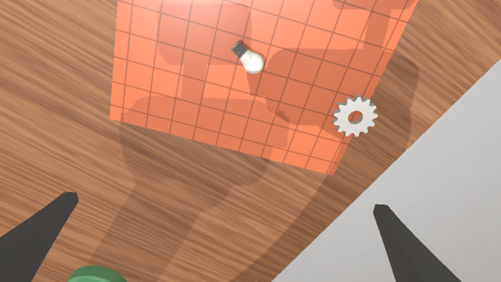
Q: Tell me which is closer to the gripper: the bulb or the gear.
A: The bulb.
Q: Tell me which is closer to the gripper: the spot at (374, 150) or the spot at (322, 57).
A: The spot at (322, 57).
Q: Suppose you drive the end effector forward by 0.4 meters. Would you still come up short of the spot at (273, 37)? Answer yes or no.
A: No.
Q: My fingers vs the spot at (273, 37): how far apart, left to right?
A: 0.023 meters to the right.
